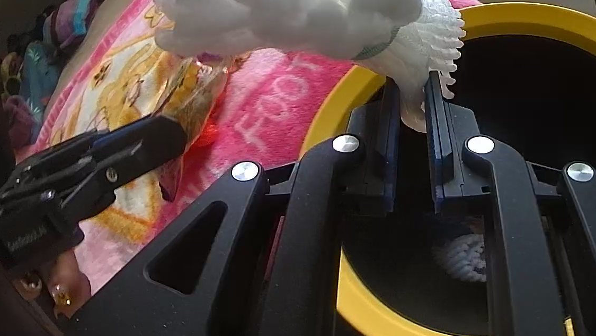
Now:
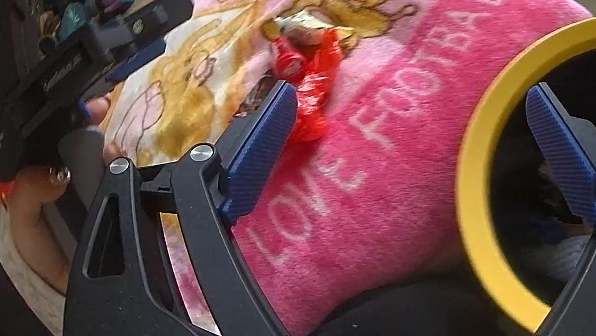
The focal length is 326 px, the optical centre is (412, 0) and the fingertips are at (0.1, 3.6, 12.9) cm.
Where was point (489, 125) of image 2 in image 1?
[330, 124]
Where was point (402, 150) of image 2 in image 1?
[273, 152]
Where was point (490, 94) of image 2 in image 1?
[332, 94]
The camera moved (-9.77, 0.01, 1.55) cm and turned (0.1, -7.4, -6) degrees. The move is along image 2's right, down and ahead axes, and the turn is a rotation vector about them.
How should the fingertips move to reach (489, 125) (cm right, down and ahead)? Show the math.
Match in image 1: (330, 124)
Lens distortion: too large to triangulate
Depth by eye ≈ 21.8 cm
Right of the camera ≈ 5.6 cm
Down from the camera ≈ 9.0 cm
From the fingertips = (right, down, depth) - fingertips = (5.6, 9.0, 21.8) - (0.1, 3.6, 12.9) = (5.5, 5.4, 8.9) cm
Between the fingers? no
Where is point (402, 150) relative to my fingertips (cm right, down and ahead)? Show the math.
Match in image 1: (273, 152)
Lens distortion: too large to triangulate
Depth by eye ≈ 25.3 cm
Right of the camera ≈ -0.8 cm
Down from the camera ≈ 12.5 cm
From the fingertips = (right, down, depth) - fingertips = (-0.8, 12.5, 25.3) - (0.1, 3.6, 12.9) = (-0.9, 8.9, 12.4) cm
Between the fingers? no
